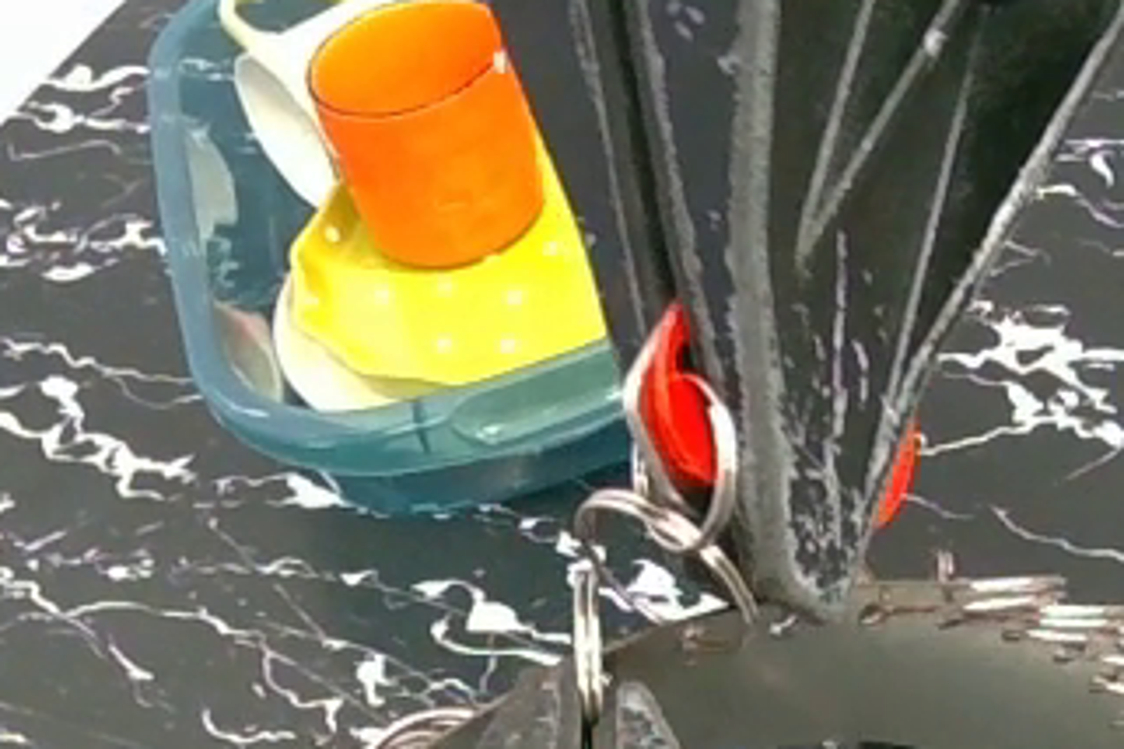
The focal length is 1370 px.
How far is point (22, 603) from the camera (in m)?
0.557
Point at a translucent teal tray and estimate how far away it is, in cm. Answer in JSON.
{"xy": [530, 432], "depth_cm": 47.6}
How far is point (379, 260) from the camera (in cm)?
61.8
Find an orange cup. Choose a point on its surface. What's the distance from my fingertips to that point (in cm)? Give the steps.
Where the fingertips would meet: at (600, 711), depth ≈ 14.9 cm
Orange cup: at (414, 85), depth ≈ 59.6 cm
Forward = object depth - fingertip depth = 59.6 - 14.9 = 44.7 cm
Right of the fingertips ≈ -8.7 cm
Down from the fingertips ≈ -21.5 cm
Distance = √(forward² + right² + down²) = √(44.7² + (-8.7)² + (-21.5)²) = 50.4 cm
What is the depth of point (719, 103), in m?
0.119
